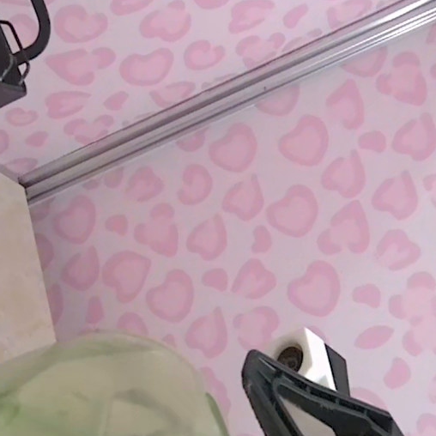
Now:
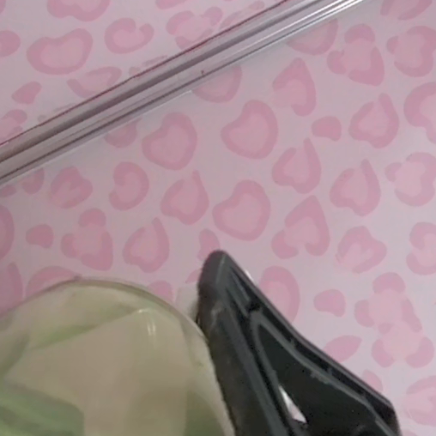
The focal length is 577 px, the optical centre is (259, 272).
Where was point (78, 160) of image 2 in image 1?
[154, 160]
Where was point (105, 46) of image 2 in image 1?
[183, 63]
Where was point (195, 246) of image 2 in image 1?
[249, 240]
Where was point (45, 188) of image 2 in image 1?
[124, 183]
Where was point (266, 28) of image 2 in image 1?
[323, 52]
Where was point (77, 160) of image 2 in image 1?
[153, 161]
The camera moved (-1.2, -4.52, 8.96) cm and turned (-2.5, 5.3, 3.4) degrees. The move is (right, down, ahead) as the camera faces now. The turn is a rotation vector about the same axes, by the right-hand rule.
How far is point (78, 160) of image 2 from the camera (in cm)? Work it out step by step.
In image 1: (154, 160)
Lens distortion: small, but non-square pixels can throw off triangulation
Depth ~ 75.2 cm
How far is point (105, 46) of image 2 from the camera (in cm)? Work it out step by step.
In image 1: (183, 63)
Lens distortion: small, but non-square pixels can throw off triangulation
Depth ~ 65.4 cm
